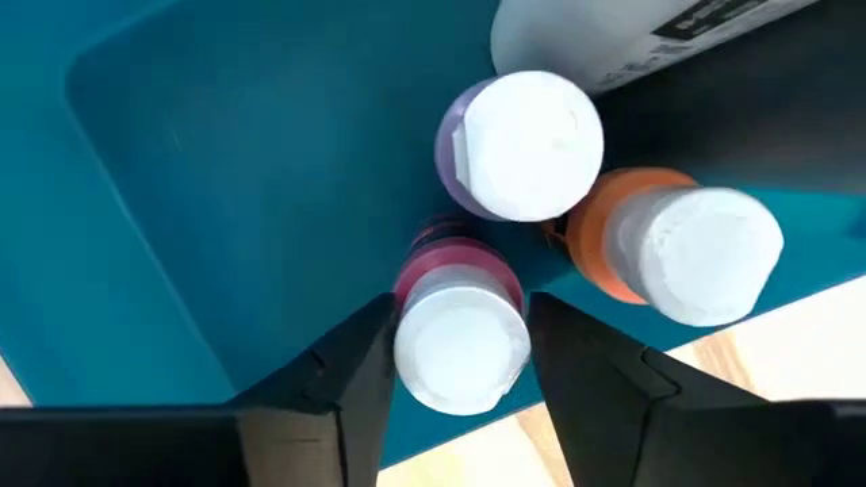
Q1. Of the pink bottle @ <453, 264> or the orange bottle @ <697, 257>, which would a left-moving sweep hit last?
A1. the pink bottle

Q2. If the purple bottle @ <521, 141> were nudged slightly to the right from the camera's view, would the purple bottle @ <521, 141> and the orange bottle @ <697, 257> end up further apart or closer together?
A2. closer together

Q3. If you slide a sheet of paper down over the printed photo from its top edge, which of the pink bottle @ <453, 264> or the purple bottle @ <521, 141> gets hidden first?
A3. the purple bottle

